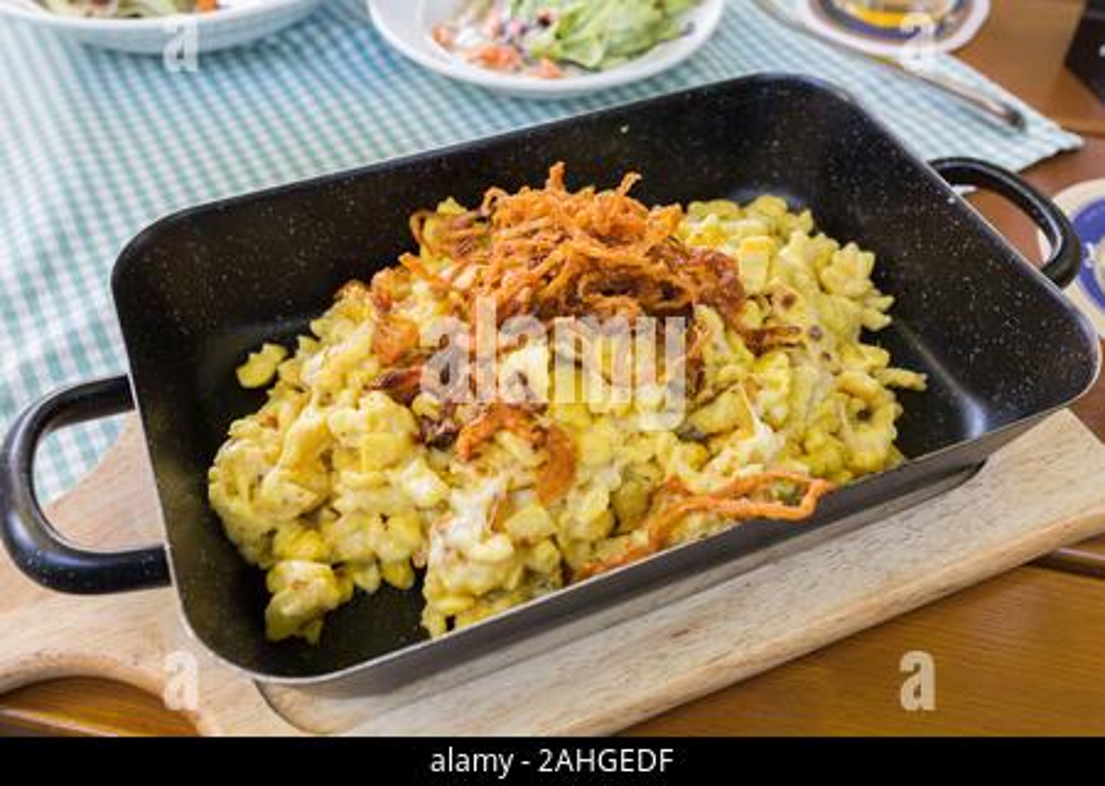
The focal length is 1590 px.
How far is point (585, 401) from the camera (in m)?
0.557
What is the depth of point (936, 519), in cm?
57.5
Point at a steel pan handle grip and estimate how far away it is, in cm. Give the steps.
Pixel: (1027, 205)
Opposite edges: (941, 158), (1081, 259)
Apparent size = sqrt((1081 - 941)^2 + (259 - 158)^2) = 173 px
True size ≈ 6.7 cm
Distance = focal length * true size / apparent size = 1590 * 6.7 / 173 = 61.6 cm
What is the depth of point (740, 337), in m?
0.595
